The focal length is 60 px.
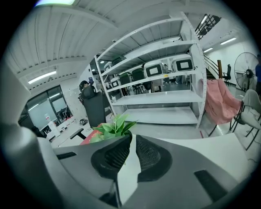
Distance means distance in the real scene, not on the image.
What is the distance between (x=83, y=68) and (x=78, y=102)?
196.3 centimetres

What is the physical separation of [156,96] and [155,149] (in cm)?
127.7

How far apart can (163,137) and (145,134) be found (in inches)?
13.79

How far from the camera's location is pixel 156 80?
7.686 ft

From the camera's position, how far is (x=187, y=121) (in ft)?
2.93

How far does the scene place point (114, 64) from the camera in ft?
3.88

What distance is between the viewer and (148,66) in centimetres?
82.4

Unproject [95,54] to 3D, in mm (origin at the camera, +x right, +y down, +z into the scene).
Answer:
(-1469, -2074, 1849)

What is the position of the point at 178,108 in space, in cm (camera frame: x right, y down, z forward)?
(116.5, 9.2, 131.8)

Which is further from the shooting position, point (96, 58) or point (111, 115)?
point (111, 115)

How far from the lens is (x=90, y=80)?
3820 millimetres

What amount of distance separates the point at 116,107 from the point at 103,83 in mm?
923

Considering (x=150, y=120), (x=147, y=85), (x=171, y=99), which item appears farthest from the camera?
(x=147, y=85)

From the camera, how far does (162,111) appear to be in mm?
1453

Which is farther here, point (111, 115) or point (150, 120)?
point (111, 115)

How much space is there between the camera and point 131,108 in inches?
85.69

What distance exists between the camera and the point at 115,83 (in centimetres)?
145.2

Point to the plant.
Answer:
[113,127]
